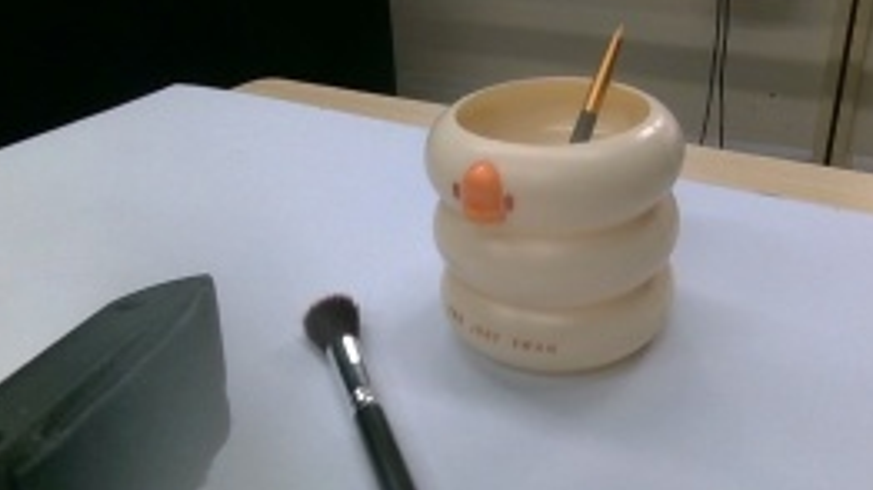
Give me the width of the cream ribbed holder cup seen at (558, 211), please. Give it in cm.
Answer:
~9.6 centimeters
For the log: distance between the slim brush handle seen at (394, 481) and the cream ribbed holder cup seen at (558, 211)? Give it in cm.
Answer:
~10.7 centimeters
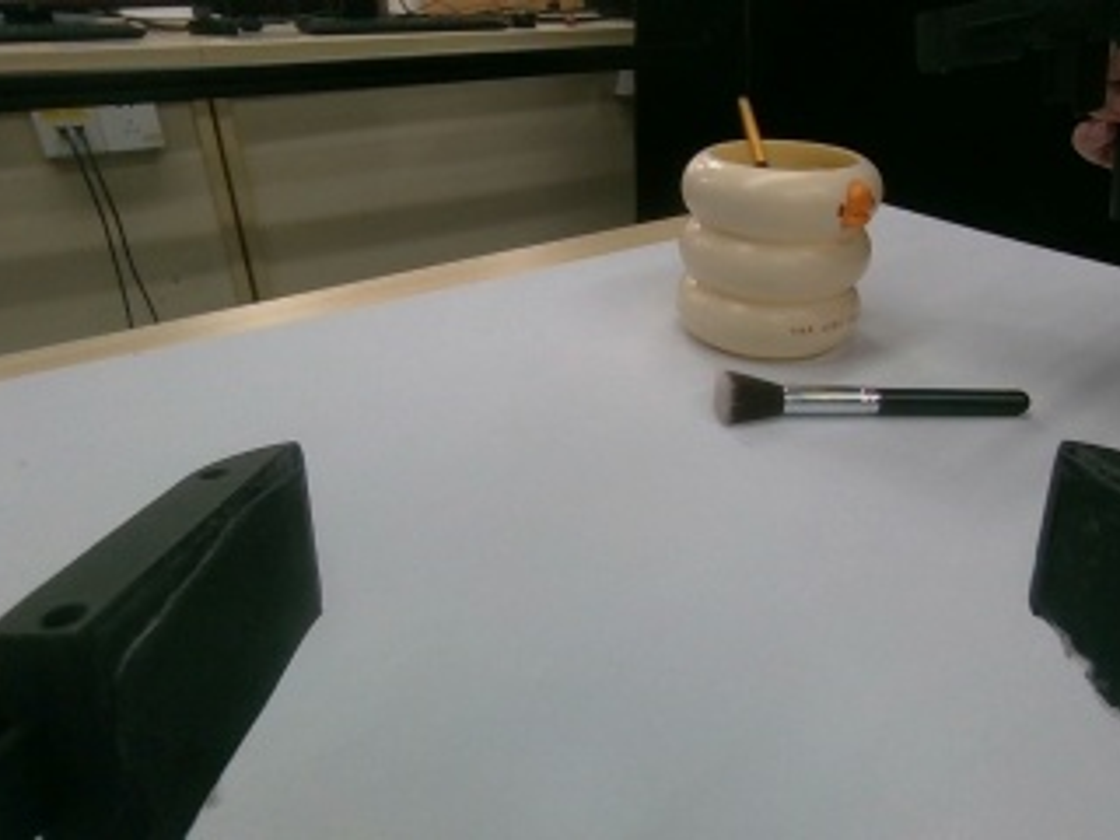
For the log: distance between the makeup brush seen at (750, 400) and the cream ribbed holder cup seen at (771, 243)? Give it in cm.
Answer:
~8.4 centimeters
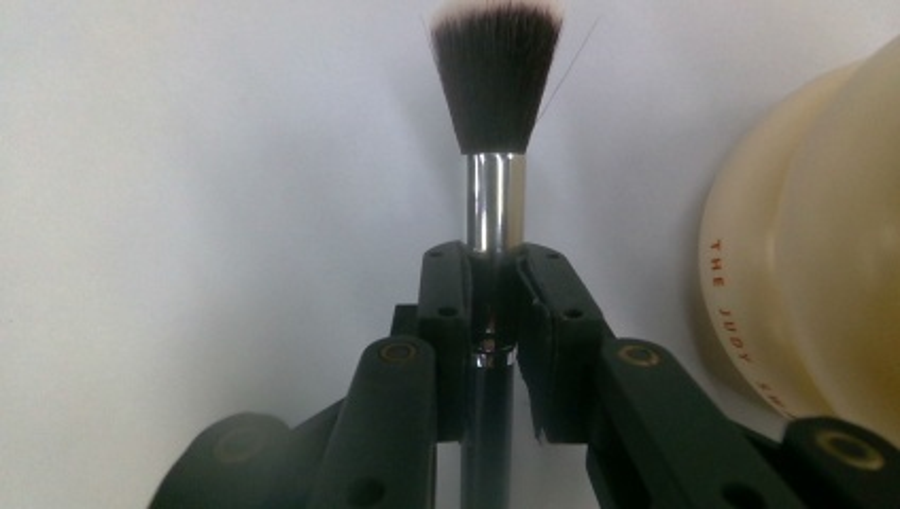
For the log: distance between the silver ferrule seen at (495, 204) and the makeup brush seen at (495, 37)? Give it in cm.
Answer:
~2.8 centimeters
